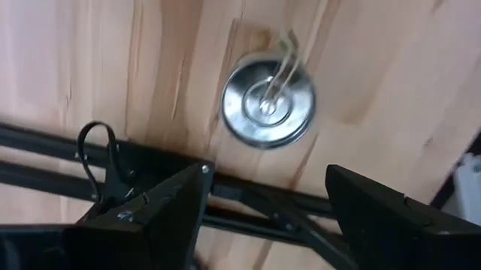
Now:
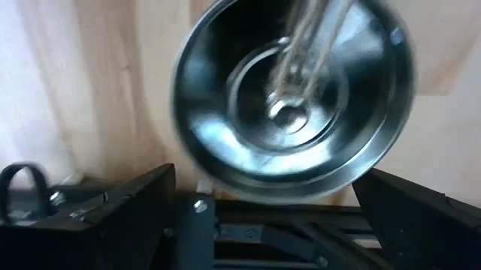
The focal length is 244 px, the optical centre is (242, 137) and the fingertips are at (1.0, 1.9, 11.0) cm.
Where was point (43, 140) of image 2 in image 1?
[112, 111]
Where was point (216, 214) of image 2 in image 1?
[213, 178]
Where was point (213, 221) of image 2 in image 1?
[210, 183]
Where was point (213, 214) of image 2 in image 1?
[211, 178]
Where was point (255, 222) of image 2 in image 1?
[236, 187]
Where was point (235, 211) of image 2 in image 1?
[224, 179]
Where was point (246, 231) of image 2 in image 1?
[231, 191]
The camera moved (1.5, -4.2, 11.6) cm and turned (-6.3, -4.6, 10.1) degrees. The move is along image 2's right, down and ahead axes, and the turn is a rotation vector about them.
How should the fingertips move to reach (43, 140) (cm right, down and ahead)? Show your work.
Same point in image 1: (112, 111)
Lens distortion: small
Without the rotation = (112, 111) rotated by (6.3, 4.6, -10.1) degrees = (130, 106)
Disparity in x = 130 - 43 = 87 px
Pixels from centre = 130 - 242 = -112 px
Depth = (focal length * move right - pixels from centre * move ahead) / disparity = (244 * 1.5 - (-112) * 11.6) / 87 = (366 - (-1299.2)) / 87 = 1665.2 / 87 = 19.1 cm
Right of the camera: about -15.8 cm
Down from the camera: about 0.2 cm
Offset = (right, down, depth) - fingertips = (-15.8, 0.2, 19.1) - (1.0, 1.9, 11.0) = (-16.8, -1.7, 8.1) cm
Between the fingers? no
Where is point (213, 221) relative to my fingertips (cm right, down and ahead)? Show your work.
Same point in image 1: (210, 183)
Lens distortion: small
Without the rotation = (210, 183) rotated by (6.3, 4.6, -10.1) degrees = (236, 159)
Disparity in y = 159 - 221 = -62 px
Pixels from centre = 159 - 137 = 22 px
Depth = (focal length * move down - pixels from centre * move ahead) / disparity = (244 * (-4.2) - 22 * 11.6) / (-62) = (-1024.8 - 255.2) / (-62) = -1280 / (-62) = 20.6 cm
Right of the camera = (x - centre x) * depth / focal length = (213 - 242) * 20.6 / 244 = -2.4 cm
Down from the camera = (y - centre y) * depth / focal length = (221 - 137) * 20.6 / 244 = 7.1 cm
Offset = (right, down, depth) - fingertips = (-2.4, 7.1, 20.6) - (1.0, 1.9, 11.0) = (-3.4, 5.2, 9.6) cm
Between the fingers? no
